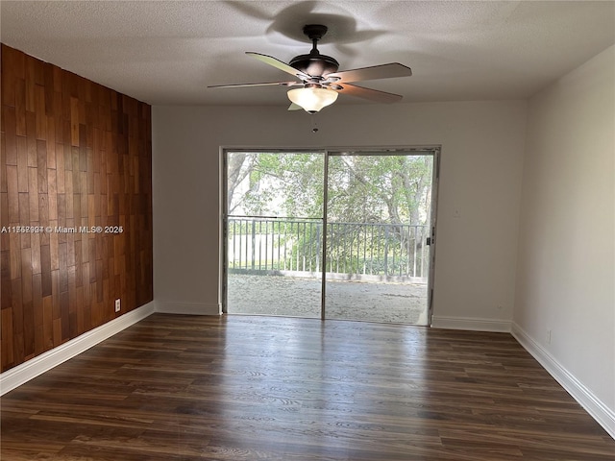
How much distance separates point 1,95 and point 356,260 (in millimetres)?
3443

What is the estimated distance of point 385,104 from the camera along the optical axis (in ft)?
13.9

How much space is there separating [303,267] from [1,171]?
2.94m

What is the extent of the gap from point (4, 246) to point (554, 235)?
4.10m

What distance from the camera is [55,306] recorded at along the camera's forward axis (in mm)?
3203

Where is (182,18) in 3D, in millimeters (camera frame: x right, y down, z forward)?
(-700, -1183, 2254)

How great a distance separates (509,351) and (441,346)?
1.95 feet

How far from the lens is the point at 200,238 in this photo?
4680 millimetres

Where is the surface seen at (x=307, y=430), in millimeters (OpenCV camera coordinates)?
(-3, 1188, 2395)

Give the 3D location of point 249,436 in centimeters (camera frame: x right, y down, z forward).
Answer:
(-34, 119, 233)

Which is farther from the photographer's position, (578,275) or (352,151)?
(352,151)

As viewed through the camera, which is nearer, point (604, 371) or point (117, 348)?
point (604, 371)

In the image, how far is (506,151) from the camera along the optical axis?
13.6 feet

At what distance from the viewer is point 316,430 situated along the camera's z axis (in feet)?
7.86

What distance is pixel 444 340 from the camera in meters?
3.97

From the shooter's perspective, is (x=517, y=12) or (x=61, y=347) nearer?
(x=517, y=12)

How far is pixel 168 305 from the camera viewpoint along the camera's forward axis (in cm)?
478

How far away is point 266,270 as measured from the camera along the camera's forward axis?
188 inches

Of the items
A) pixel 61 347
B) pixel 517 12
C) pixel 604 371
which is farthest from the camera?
pixel 61 347

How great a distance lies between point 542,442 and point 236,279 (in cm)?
339

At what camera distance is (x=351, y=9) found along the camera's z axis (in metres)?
2.12

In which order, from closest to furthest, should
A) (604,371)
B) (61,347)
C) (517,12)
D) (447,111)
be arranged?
(517,12) → (604,371) → (61,347) → (447,111)

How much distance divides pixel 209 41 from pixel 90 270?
2.30 meters
